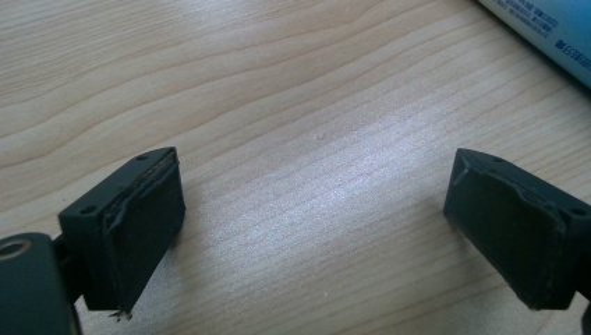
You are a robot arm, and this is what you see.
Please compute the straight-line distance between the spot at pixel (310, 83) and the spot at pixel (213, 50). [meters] About 0.045 meters.
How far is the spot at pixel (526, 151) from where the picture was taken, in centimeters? Close to 11.6 centimeters.
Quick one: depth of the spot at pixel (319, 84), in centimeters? Its depth is about 12.6 centimeters.
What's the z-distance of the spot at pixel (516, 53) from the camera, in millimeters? It's 136 millimeters away.
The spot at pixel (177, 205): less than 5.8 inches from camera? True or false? True.
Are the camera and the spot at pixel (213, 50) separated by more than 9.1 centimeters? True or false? True.
